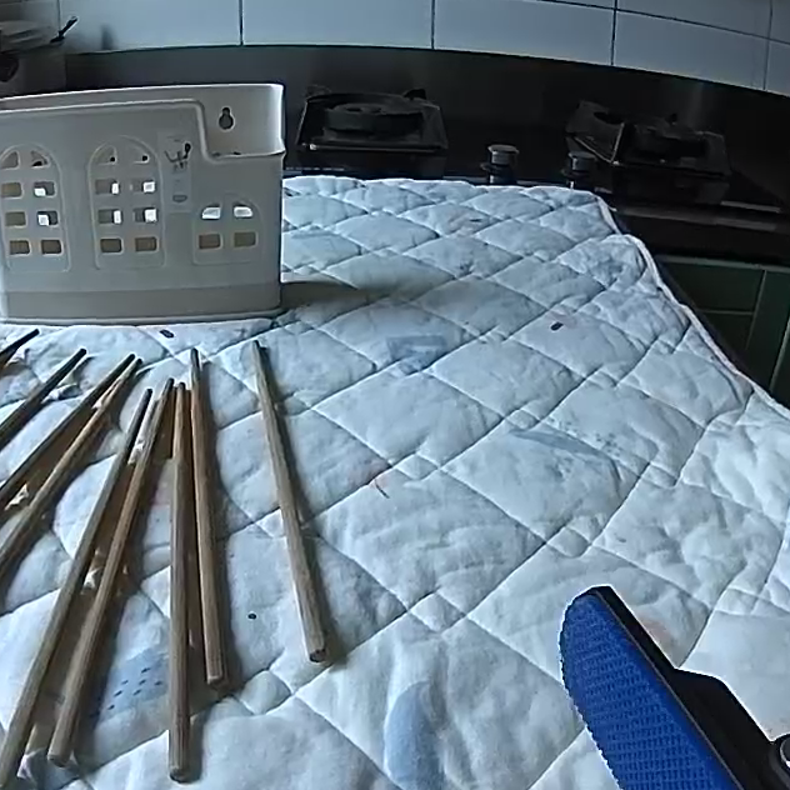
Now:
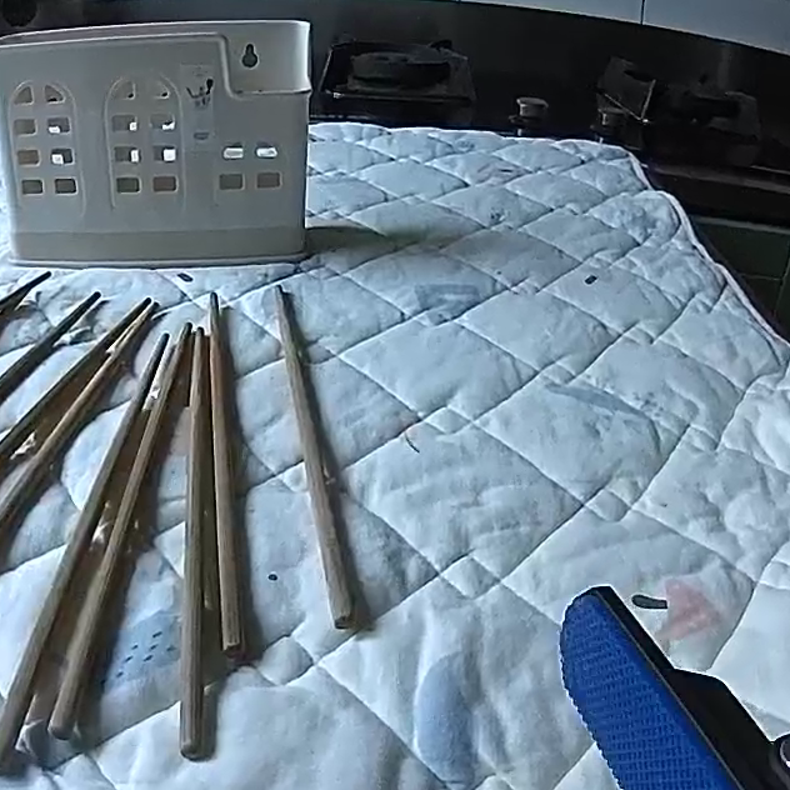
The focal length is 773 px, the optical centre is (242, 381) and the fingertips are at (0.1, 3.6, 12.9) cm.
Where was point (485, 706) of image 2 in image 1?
[450, 731]
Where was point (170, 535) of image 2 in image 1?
[156, 579]
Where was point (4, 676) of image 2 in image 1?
[5, 710]
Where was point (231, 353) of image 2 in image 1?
[211, 406]
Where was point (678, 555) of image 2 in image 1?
[635, 586]
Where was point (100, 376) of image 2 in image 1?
[88, 430]
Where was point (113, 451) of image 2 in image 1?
[101, 501]
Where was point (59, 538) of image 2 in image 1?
[52, 582]
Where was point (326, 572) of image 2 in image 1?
[301, 610]
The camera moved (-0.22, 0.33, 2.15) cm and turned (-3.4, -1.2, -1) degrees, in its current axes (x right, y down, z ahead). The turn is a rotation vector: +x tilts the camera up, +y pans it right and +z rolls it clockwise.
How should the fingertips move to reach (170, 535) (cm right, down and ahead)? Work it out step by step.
In image 1: (156, 579)
Lens distortion: small
Without the rotation = (156, 579) rotated by (3.4, 1.2, 1) degrees = (170, 529)
Shift in y = 529 − 535 = -6 px, too small to triangulate
Estimated depth ≈ 27.5 cm
Right of the camera = (x − centre x) × depth ÷ focal length = (170 − 242) × 27.5 ÷ 773 = -2.6 cm
Down from the camera = (y − centre y) × depth ÷ focal length = (535 − 381) × 27.5 ÷ 773 = 5.5 cm
From the fingertips = (right, down, depth) − fingertips = (-2.6, 5.5, 27.5) − (0.1, 3.6, 12.9) = (-2.7, 1.9, 14.6) cm
Between the fingers? no
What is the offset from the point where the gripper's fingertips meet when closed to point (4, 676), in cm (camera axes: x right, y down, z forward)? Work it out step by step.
In image 1: (5, 710)
Lens distortion: too large to triangulate
Estimated depth ≈ 21.9 cm
Right of the camera ≈ -7.4 cm
Down from the camera ≈ 9.2 cm
From the fingertips = (right, down, depth) − fingertips = (-7.4, 9.2, 21.9) − (0.1, 3.6, 12.9) = (-7.5, 5.6, 9.0) cm
Between the fingers? no
